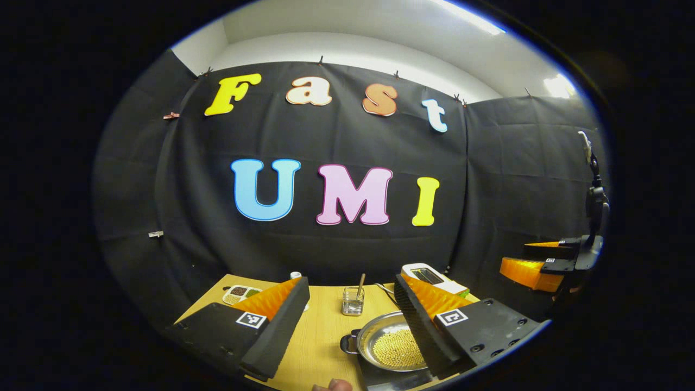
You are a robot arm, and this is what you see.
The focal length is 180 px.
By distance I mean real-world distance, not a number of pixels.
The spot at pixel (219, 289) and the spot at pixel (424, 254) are 109.3 centimetres apart.
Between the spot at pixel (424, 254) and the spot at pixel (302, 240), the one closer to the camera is the spot at pixel (302, 240).
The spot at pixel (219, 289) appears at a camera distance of 49.9 centimetres.
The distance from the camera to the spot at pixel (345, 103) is 80.0 centimetres.
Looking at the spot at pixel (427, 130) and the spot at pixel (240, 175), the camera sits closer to the spot at pixel (240, 175).
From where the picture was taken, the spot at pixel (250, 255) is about 70.1 centimetres away.
